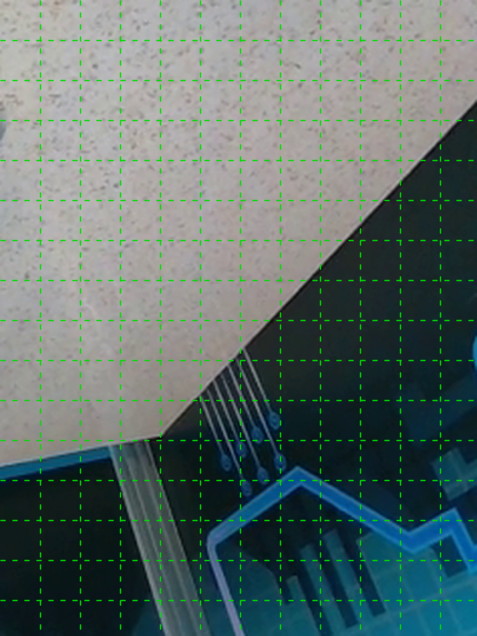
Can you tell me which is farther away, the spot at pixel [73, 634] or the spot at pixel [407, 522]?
The spot at pixel [73, 634] sits farther back.
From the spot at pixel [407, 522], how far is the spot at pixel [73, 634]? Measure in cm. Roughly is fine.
I get 44 centimetres.
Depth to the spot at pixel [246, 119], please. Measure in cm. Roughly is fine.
I'd estimate 50 centimetres.
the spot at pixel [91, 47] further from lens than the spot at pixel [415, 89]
No
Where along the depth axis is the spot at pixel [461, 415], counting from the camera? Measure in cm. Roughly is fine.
The camera is 62 centimetres from the spot at pixel [461, 415].
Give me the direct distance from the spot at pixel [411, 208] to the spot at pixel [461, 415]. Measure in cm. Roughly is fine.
Estimated: 17 centimetres.
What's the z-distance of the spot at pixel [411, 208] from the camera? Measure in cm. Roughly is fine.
Close to 64 centimetres.
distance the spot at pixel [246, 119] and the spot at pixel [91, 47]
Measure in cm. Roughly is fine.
It comes to 13 centimetres.
